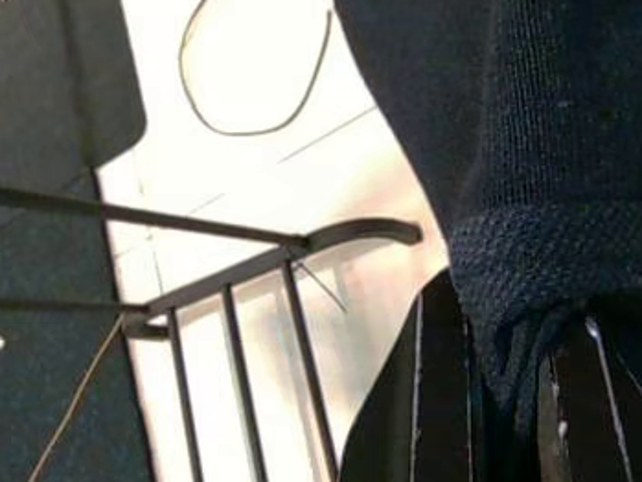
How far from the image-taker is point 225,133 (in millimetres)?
1294

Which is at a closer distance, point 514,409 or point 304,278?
point 514,409

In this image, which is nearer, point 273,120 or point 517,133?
point 517,133

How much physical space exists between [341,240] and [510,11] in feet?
2.971

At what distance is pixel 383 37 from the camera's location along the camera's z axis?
13.6 centimetres

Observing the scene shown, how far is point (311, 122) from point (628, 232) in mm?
1130

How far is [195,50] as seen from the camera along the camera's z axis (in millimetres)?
1367

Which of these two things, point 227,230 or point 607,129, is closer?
point 607,129

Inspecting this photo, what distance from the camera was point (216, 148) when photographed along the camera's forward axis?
4.262 ft

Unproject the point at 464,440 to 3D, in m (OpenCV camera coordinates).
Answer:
(0.014, 0.020, 0.074)

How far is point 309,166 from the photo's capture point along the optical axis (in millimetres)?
1185

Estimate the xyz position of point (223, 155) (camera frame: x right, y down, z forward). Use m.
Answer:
(-0.161, -0.146, 1.289)

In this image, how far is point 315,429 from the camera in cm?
109.5

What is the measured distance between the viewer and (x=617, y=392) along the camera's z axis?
7.4 centimetres

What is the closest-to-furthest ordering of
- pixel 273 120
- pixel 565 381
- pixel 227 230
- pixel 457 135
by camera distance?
pixel 565 381, pixel 457 135, pixel 227 230, pixel 273 120

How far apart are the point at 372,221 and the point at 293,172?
0.799ft

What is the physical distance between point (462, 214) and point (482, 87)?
2.6 cm

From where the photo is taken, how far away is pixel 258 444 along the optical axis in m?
1.074

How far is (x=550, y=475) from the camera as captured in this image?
73 mm

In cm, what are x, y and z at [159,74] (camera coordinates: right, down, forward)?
(-29.3, -30.7, 140.7)

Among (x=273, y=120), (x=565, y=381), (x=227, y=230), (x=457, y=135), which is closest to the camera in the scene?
(x=565, y=381)

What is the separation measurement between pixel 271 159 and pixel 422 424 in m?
1.168

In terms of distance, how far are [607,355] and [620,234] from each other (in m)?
0.015
